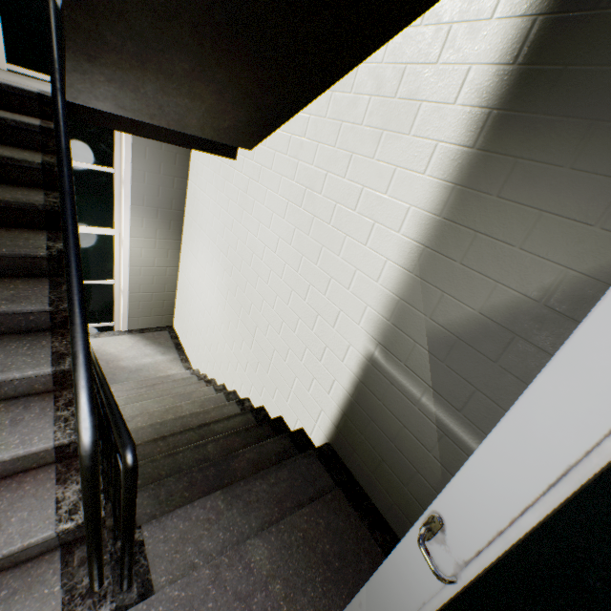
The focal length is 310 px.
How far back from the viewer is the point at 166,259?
520cm

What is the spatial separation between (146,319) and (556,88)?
597 centimetres

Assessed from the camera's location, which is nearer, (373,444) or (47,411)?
(47,411)

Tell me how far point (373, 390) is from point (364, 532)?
87 cm

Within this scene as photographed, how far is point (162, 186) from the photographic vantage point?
15.1 ft

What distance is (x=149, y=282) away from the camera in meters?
5.25

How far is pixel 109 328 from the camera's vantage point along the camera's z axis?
5492mm

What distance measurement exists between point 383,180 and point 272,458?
7.04 feet

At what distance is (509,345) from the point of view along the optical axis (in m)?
1.39

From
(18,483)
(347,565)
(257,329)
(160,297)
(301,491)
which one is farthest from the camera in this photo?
(160,297)

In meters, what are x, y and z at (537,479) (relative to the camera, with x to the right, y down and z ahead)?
(0.59, 0.44, 0.78)

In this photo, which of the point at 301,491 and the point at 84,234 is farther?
the point at 84,234

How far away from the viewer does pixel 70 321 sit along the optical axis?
961 mm

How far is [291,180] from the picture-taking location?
2627mm

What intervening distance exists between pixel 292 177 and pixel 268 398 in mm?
2156

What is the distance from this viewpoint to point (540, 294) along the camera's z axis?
129 centimetres

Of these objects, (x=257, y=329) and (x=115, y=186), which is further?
(x=115, y=186)

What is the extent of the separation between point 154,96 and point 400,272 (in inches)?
85.5

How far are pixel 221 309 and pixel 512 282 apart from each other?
3.33 m

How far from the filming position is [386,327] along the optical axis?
1932mm

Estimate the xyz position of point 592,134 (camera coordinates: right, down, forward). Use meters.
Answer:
(1.06, -0.64, 1.13)

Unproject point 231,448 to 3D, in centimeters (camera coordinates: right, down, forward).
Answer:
(-62, 119, 254)

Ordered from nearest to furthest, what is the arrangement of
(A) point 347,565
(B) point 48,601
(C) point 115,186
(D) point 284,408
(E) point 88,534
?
(E) point 88,534, (B) point 48,601, (A) point 347,565, (D) point 284,408, (C) point 115,186
